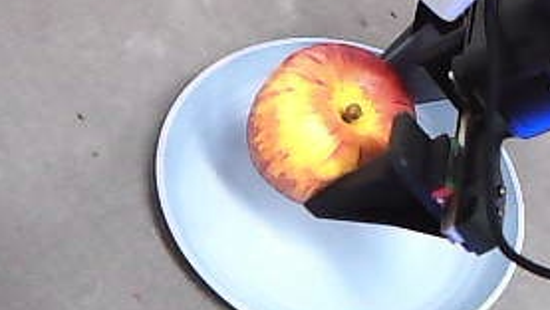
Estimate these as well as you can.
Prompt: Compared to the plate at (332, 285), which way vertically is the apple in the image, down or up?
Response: up

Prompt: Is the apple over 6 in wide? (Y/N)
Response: N

